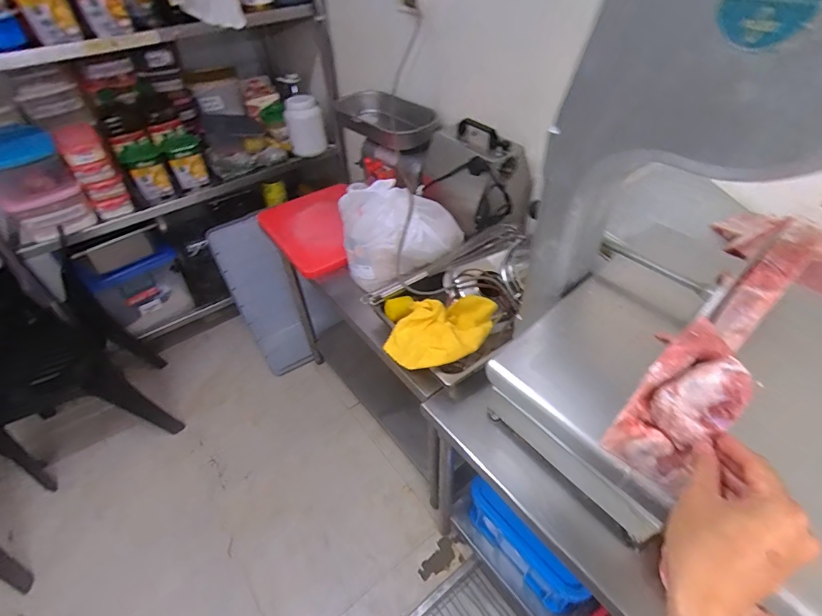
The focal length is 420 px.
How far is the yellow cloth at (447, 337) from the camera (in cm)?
95.5
